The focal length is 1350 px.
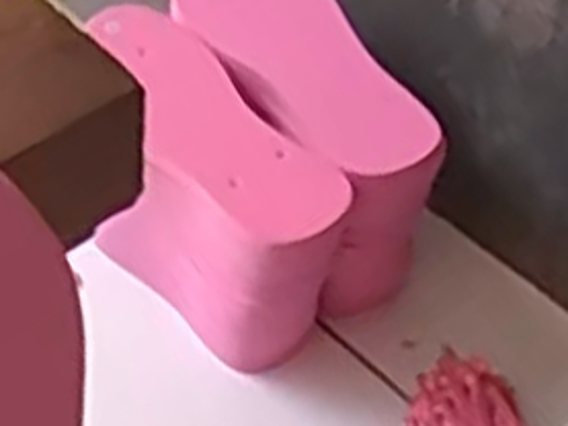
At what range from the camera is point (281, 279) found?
842mm

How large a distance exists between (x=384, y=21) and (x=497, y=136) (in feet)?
0.391

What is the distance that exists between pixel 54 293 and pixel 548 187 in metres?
0.669

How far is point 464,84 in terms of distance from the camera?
93.9cm

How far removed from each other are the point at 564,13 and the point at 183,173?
253mm

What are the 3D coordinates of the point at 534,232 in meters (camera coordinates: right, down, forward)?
(0.174, 0.014, 0.952)

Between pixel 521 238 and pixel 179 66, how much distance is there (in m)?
0.273

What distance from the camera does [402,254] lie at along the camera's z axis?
912mm

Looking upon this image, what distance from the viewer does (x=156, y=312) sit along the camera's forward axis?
0.968 meters

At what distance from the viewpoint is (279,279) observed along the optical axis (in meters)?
0.842

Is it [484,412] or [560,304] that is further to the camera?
[560,304]

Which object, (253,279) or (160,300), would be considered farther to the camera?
(160,300)

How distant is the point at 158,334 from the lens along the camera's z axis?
957mm

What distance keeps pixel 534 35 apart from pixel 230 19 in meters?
0.201

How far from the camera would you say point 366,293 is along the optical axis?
36.64 inches

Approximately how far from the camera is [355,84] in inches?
34.85

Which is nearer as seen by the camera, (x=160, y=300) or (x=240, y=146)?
(x=240, y=146)

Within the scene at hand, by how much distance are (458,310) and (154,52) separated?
28.0 centimetres

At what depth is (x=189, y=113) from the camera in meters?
0.856

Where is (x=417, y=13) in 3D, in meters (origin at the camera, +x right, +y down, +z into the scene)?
(0.091, -0.137, 0.943)

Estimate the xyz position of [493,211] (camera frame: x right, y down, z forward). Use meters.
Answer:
(0.149, 0.000, 0.972)
